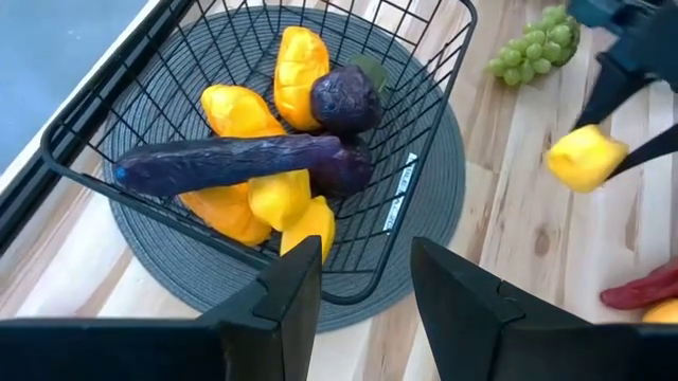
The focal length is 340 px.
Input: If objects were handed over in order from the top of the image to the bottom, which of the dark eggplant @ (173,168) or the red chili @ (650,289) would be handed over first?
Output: The dark eggplant
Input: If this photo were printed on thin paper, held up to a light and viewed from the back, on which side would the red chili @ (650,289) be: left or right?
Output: Left
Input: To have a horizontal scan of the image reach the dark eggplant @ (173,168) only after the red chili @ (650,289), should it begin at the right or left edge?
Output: Right
